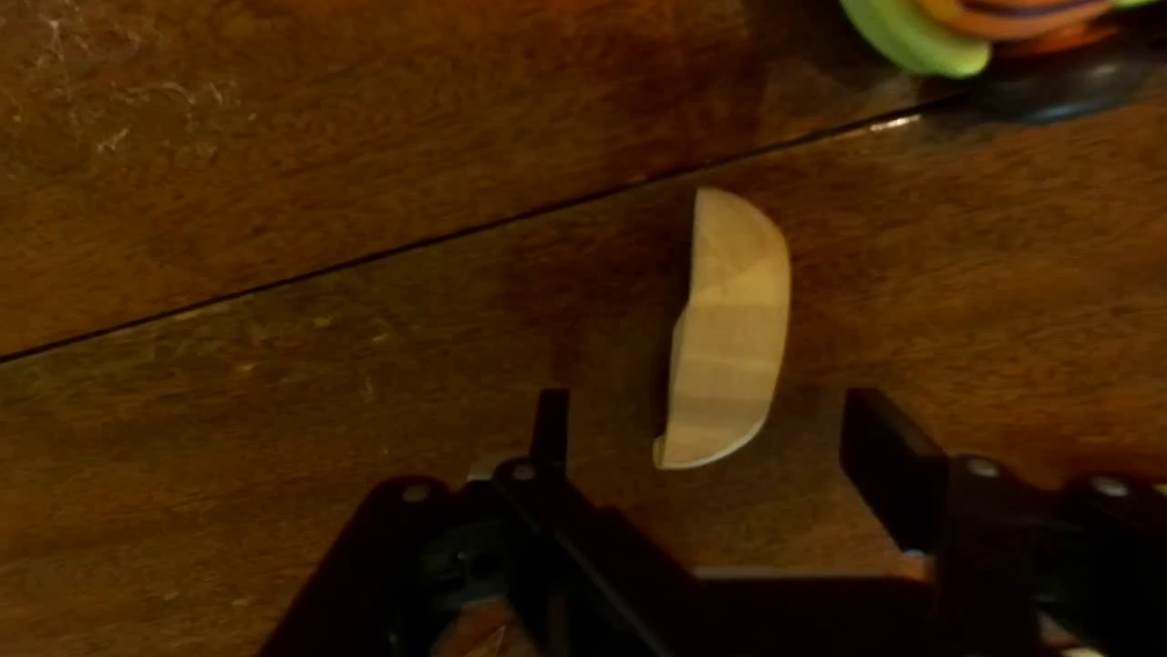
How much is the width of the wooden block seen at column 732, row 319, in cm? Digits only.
2.5
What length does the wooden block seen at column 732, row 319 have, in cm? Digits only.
6.1
